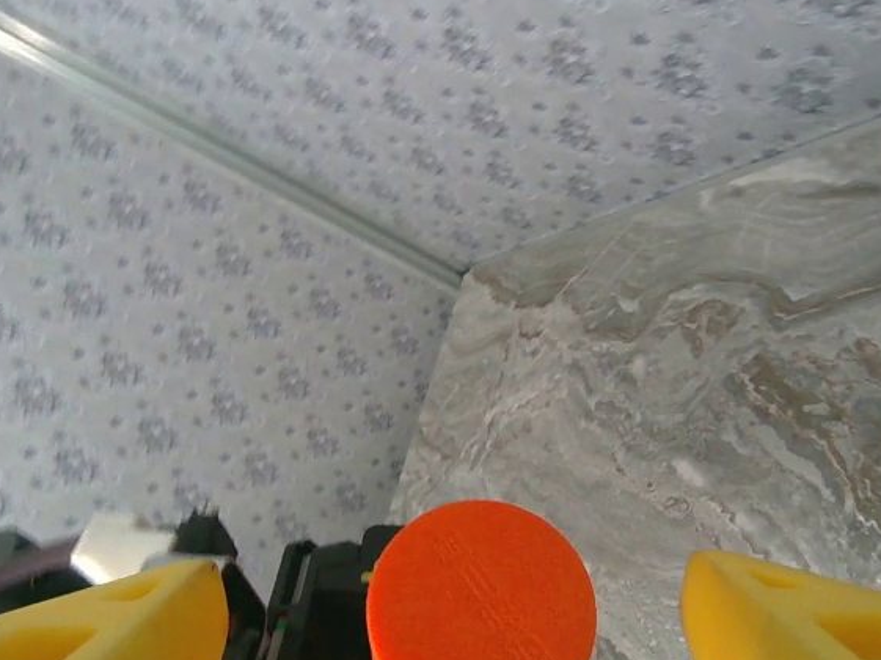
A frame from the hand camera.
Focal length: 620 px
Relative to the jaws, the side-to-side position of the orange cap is 0.003 m right.
